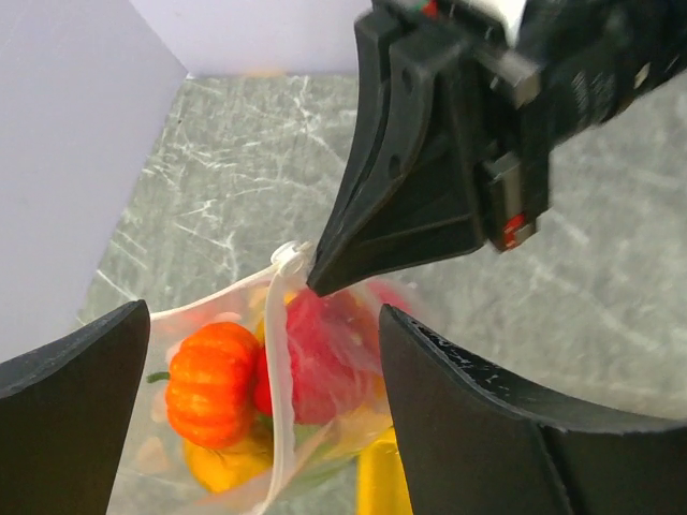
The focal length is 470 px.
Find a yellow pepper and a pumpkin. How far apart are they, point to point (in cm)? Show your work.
Yellow pepper: pixel (224, 467), depth ≈ 31.4 cm
Pumpkin: pixel (212, 364), depth ≈ 29.6 cm
Offset across the image ≈ 7.5 cm
Depth offset = 31.4 − 29.6 = 1.8 cm
Distance = √(offset across the image² + depth offset²) = √(7.5² + 1.8²) = 7.7 cm
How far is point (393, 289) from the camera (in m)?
0.462
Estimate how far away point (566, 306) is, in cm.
39.4
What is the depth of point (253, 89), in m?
0.651
